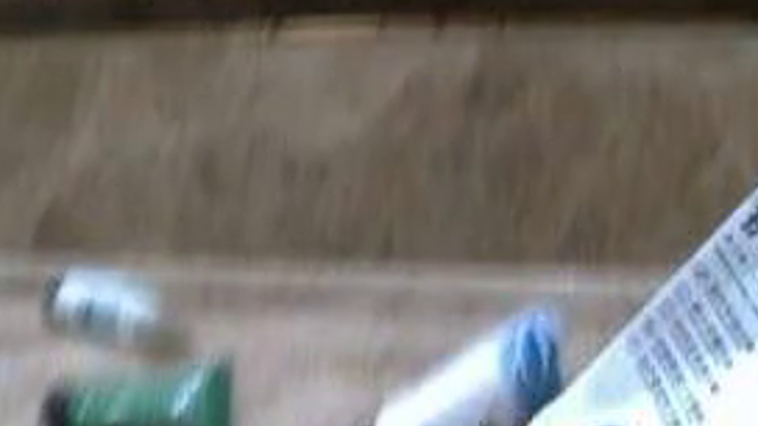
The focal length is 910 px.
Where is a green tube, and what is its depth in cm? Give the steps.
Pixel: (182, 402)
Opposite edges: (44, 411), (231, 400)
Apparent size = sqrt((231 - 44)**2 + (411 - 400)**2) = 187 px
Real size ~ 9.8 cm
Distance from the camera = focal length * real size / apparent size = 910 * 9.8 / 187 = 47.7 cm
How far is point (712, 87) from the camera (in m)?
0.556
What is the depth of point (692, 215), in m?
0.575
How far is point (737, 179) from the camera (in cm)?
56.4
